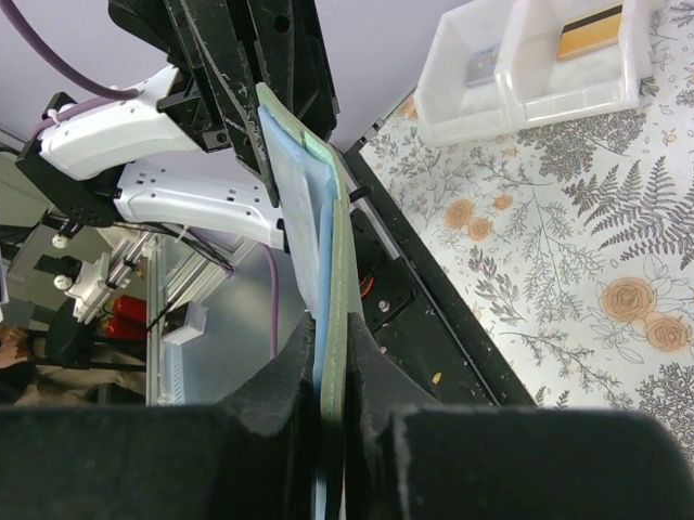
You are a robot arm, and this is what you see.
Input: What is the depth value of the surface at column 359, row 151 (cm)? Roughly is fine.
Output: The depth is 77 cm.
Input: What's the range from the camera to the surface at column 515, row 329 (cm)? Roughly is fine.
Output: Its depth is about 45 cm.
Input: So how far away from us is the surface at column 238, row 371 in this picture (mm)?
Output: 731 mm.
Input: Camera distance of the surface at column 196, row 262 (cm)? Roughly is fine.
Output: Looks like 101 cm.
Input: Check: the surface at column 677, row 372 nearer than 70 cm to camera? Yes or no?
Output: yes
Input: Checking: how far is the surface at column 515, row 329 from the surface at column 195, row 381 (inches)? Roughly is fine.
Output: My estimate is 22 in.
